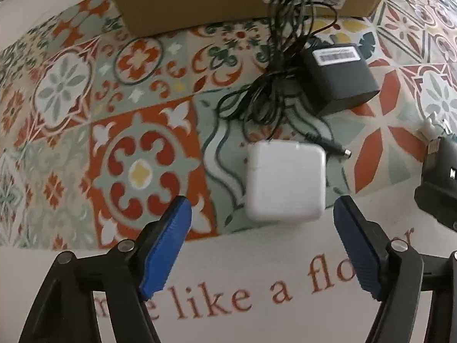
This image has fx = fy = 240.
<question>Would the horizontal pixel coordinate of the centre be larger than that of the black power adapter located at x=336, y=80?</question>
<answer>No.</answer>
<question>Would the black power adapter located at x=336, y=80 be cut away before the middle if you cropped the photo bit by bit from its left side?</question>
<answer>No.</answer>
